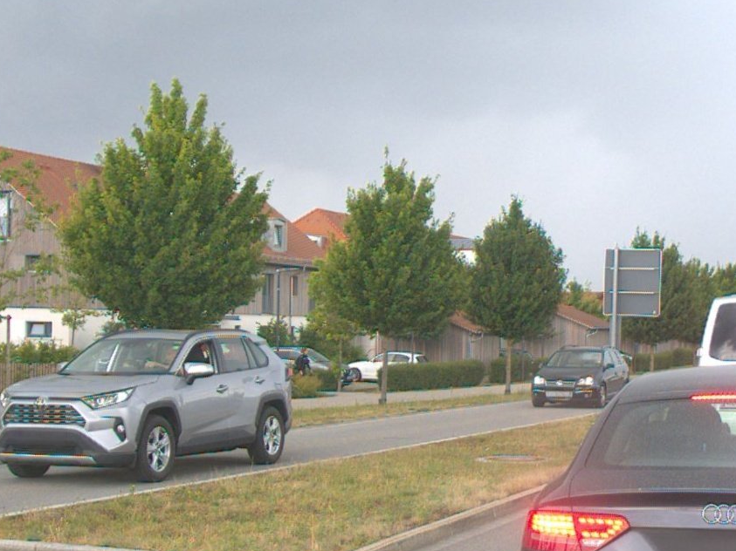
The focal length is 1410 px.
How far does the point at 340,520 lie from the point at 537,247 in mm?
41155

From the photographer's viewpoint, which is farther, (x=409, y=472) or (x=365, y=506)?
(x=409, y=472)

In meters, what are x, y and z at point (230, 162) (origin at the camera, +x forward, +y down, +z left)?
(30.27, -2.30, 2.91)

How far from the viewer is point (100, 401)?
49.5 feet

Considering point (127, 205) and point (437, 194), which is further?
point (437, 194)

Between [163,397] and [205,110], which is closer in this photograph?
[163,397]

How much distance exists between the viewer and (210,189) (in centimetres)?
2981

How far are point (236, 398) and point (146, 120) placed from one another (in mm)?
14968

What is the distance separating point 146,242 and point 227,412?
42.4ft

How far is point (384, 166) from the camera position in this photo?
42025 millimetres

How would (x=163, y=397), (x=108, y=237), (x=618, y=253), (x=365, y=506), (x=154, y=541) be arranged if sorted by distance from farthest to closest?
(x=618, y=253) → (x=108, y=237) → (x=163, y=397) → (x=365, y=506) → (x=154, y=541)

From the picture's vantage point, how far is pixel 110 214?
2901 cm

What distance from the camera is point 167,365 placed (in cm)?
1840

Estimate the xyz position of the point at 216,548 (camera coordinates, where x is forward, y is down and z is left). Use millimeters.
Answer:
(9642, 1790, 1035)

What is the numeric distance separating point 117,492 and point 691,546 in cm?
1047

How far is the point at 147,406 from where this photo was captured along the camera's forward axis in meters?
15.3

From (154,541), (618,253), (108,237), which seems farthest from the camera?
(618,253)

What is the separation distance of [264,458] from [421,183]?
2479 cm

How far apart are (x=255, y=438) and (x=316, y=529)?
22.3 ft

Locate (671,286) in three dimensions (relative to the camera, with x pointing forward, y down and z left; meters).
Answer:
(72.98, 0.55, -15.82)

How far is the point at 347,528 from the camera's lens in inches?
414

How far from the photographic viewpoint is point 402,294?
40345 mm

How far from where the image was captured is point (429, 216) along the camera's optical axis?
41525mm
